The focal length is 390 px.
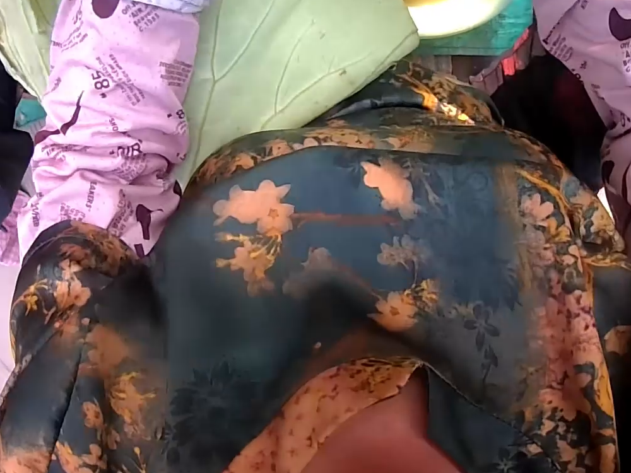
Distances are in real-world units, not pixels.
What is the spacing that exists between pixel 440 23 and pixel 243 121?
348 millimetres

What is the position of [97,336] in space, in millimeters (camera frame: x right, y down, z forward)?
(-92, 45, 143)

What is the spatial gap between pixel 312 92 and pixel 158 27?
126mm

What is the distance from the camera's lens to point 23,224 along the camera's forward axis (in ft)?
0.630

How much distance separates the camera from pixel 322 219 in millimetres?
188

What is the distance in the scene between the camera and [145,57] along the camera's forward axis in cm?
17.7

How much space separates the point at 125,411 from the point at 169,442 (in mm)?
35

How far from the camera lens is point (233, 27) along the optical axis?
0.763 ft

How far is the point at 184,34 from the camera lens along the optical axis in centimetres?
19.4

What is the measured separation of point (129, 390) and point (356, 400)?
10.2 cm

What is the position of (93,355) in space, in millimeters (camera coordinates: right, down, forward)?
(-92, 53, 138)

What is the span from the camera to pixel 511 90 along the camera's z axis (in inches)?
11.71

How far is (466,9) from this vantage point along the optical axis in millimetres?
433

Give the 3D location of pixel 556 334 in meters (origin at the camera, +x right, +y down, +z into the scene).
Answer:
(0.101, 0.044, 0.137)

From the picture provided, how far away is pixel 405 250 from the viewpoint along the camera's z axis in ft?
0.586

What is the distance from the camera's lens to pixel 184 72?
22.1 cm
